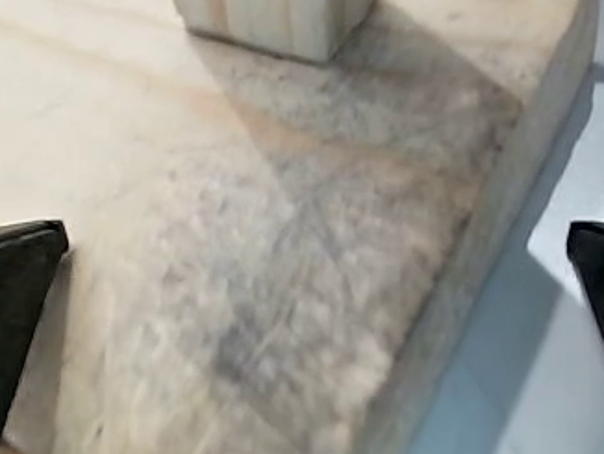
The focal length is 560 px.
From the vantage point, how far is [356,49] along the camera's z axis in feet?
0.31

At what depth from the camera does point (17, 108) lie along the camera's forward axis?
11.6 cm

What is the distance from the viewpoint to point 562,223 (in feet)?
0.36

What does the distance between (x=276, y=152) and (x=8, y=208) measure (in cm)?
5.3

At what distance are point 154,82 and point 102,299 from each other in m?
0.04

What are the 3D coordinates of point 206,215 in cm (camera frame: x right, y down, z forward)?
(-1.5, -0.2, 8.8)

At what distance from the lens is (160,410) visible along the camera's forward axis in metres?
0.07

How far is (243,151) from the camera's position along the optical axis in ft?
0.30

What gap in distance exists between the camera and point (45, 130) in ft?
0.36

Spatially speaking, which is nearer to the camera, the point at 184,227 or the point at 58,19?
the point at 184,227

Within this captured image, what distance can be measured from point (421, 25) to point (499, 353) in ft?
0.19

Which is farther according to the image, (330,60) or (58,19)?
(58,19)

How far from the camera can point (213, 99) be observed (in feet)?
0.33

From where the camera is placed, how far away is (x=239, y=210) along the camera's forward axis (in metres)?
0.09

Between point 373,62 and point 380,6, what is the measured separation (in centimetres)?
1.3

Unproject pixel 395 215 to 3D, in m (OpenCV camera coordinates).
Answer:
(0.015, -0.002, 0.089)

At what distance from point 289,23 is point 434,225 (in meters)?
0.04

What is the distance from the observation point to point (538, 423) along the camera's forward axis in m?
0.09

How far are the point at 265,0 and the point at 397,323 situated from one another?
5.8 centimetres

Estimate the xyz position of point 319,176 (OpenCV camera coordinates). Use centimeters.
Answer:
(0.3, -0.8, 8.4)
